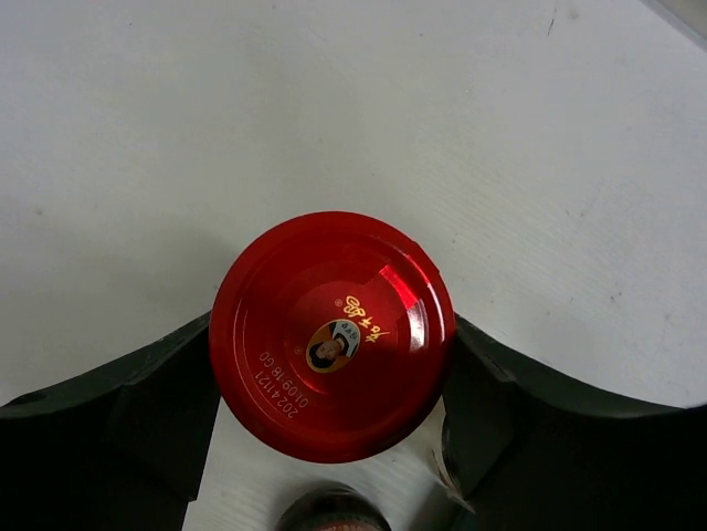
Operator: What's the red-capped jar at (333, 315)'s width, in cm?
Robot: 6.4 centimetres
